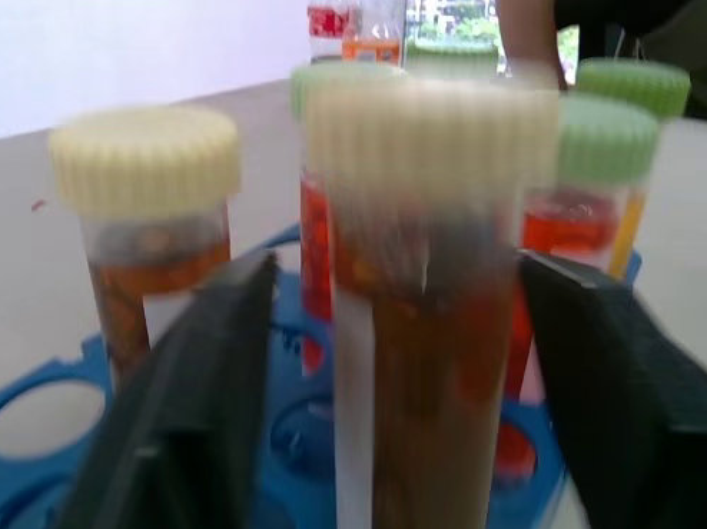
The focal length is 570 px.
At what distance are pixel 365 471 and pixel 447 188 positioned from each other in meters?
0.054

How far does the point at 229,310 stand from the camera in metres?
0.086

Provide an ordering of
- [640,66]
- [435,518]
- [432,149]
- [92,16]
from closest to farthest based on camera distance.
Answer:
[432,149]
[435,518]
[640,66]
[92,16]

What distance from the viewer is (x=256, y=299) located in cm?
10.0

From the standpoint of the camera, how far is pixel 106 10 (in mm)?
633

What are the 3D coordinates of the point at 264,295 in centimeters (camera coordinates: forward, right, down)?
(10.6, -1.7, 0.6)

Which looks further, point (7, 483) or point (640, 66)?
point (640, 66)

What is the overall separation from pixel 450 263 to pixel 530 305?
25mm

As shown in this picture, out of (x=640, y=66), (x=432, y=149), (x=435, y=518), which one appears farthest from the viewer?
(x=640, y=66)

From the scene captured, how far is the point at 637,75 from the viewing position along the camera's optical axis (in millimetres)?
172

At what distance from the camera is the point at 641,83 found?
169 millimetres

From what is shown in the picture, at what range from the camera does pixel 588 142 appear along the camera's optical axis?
4.73 inches

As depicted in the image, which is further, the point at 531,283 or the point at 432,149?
the point at 531,283

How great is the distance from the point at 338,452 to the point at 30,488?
0.069 m

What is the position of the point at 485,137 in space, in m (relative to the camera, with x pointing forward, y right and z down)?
(0.074, 0.018, -0.017)

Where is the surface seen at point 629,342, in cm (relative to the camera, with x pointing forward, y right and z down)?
(7.0, 3.4, 1.0)

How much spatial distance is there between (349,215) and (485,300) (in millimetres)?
24

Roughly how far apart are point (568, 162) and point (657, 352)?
0.064 metres

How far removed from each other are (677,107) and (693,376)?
5.49 inches

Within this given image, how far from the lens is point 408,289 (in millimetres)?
84

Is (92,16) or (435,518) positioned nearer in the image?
(435,518)

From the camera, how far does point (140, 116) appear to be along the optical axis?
0.113m

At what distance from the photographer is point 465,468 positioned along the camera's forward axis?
0.098 m
